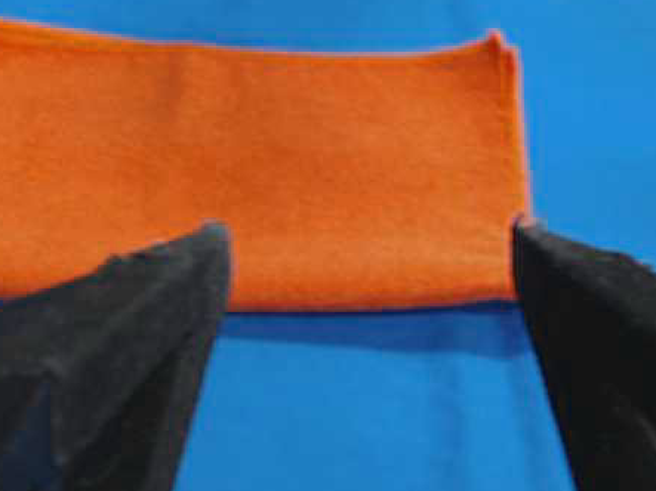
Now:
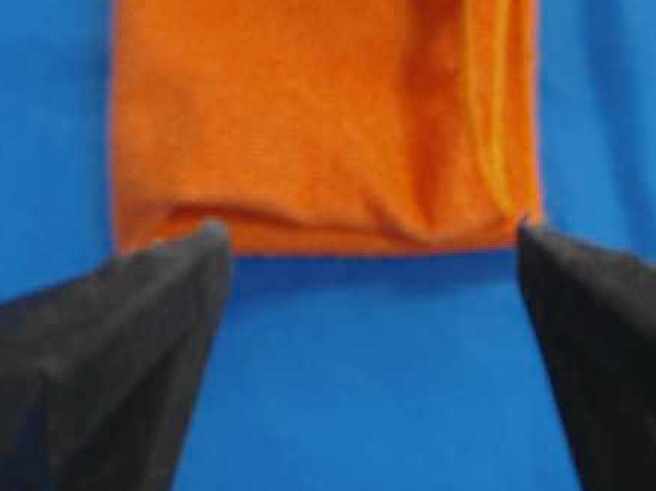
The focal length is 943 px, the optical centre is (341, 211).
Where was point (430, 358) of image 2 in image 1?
[325, 431]
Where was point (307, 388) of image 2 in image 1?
[213, 446]
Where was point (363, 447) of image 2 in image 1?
out of view
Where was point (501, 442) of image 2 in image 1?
out of view
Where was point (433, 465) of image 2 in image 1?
out of view
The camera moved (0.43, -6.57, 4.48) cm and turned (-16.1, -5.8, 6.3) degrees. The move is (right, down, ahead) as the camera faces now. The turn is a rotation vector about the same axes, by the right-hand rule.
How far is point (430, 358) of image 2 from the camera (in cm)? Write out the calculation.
Same point in image 1: (325, 431)
Lens distortion: small
Without the rotation = (325, 431) rotated by (16.1, 5.8, -6.3) degrees = (430, 158)
Parallax in y = 158 - 358 = -200 px
Pixels from centre = 158 - 211 = -53 px
Depth = (focal length × move down - pixels from centre × move ahead) / parallax = (943 × (-6.57) - (-53) × 4.48) / (-200) = (-6195.51 - (-237.44)) / (-200) = -5958.07 / (-200) = 29.8 cm
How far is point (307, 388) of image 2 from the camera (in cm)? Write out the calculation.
Same point in image 1: (213, 446)
Lens distortion: small
Without the rotation = (213, 446) rotated by (16.1, 5.8, -6.3) degrees = (323, 183)
Parallax in y = 183 - 388 = -205 px
Pixels from centre = 183 - 211 = -28 px
Depth = (focal length × move down - pixels from centre × move ahead) / parallax = (943 × (-6.57) - (-28) × 4.48) / (-205) = (-6195.51 - (-125.44)) / (-205) = -6070.07 / (-205) = 29.6 cm
